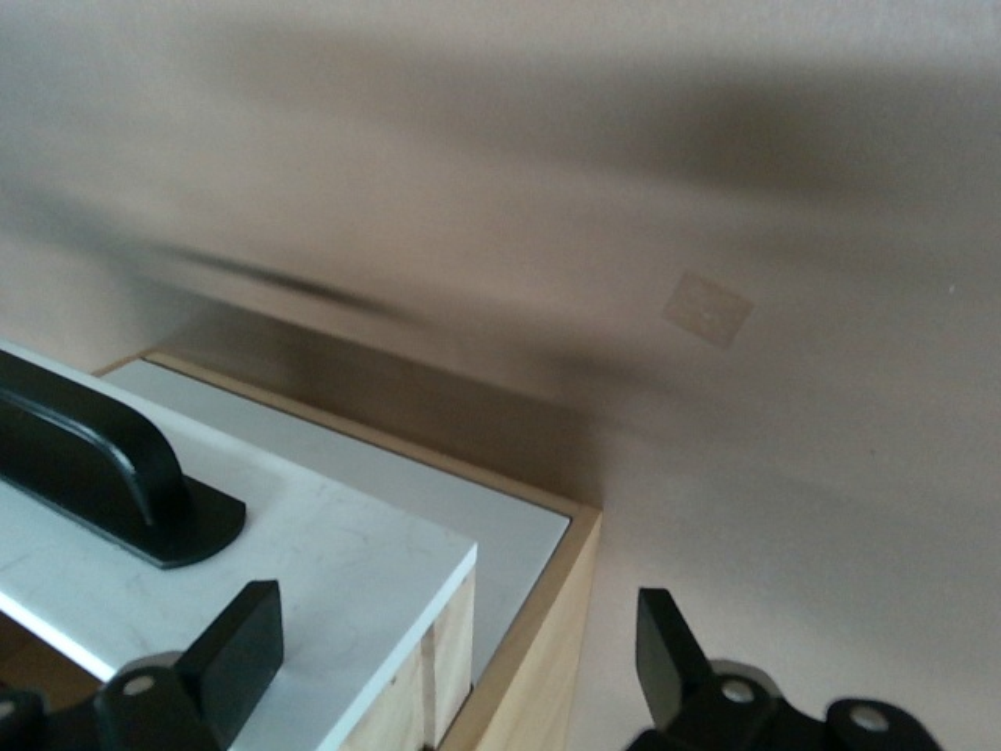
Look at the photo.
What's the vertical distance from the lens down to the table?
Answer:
It's 0.222 metres up.
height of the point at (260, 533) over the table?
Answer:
Its height is 0.142 metres.
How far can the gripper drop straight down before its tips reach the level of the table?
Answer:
The tips are 0.128 metres up.
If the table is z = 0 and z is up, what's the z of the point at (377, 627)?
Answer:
Its height is 0.149 metres.
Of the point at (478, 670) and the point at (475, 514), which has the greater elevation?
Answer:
The point at (478, 670) is higher.
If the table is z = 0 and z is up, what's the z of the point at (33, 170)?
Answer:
Its height is 0.000 metres.
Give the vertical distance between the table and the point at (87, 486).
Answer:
It's 0.158 metres up.
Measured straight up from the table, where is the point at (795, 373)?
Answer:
It's 0.000 metres up.
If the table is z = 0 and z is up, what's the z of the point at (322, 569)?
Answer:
Its height is 0.142 metres.
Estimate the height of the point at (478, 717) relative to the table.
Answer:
It's 0.119 metres up.
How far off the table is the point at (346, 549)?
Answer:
It's 0.134 metres up.
